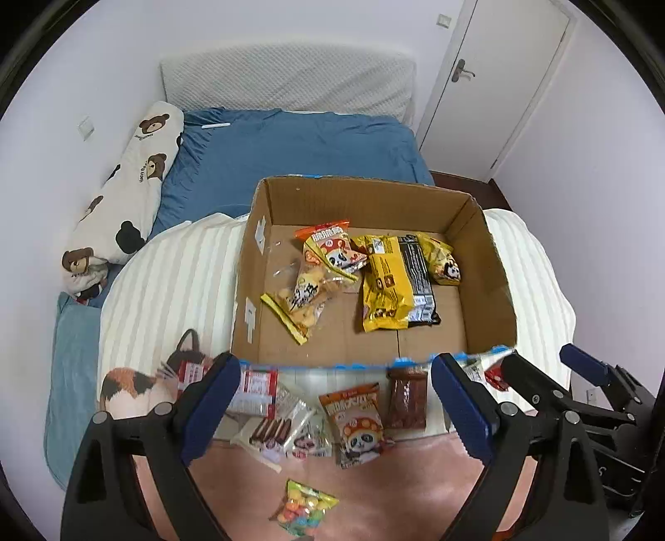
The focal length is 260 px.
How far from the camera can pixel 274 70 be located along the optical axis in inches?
40.18

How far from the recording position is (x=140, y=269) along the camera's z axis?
1.183 feet

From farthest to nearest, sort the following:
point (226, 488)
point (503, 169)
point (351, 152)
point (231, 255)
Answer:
1. point (503, 169)
2. point (351, 152)
3. point (231, 255)
4. point (226, 488)

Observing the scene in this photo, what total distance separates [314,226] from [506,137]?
2058mm

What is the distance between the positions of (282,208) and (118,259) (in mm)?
665

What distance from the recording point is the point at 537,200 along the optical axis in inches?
55.76

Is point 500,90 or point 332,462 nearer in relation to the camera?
point 332,462

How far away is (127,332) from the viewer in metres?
0.307

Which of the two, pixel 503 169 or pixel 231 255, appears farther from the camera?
pixel 503 169

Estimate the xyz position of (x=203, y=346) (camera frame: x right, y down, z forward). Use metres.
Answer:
(-0.174, 0.089, 0.308)

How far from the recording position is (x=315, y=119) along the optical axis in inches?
47.05

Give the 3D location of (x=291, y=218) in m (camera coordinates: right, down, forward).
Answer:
(-0.065, -0.100, 0.401)

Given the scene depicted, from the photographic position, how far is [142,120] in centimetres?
82.1

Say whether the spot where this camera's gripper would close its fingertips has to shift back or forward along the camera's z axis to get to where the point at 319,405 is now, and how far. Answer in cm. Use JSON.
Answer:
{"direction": "forward", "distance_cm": 17.7}

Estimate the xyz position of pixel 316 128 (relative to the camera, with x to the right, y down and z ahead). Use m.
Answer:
(-0.083, -0.780, 1.154)

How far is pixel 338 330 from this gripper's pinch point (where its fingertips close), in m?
0.222

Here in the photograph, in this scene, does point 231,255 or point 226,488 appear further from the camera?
point 231,255

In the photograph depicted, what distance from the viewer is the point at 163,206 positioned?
2.726ft

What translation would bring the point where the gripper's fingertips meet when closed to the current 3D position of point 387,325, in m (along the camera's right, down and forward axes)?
(0.074, 0.025, 0.206)

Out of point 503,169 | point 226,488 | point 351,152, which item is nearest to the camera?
point 226,488

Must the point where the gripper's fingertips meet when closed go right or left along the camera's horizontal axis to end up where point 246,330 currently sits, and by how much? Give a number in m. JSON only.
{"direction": "left", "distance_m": 0.097}

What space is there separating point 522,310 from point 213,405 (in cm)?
48.2

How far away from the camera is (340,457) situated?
0.281 meters

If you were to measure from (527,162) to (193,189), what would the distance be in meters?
2.244

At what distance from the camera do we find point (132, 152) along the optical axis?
78.1 centimetres

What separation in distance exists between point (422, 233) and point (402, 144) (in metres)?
0.966

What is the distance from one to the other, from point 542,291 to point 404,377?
349 mm
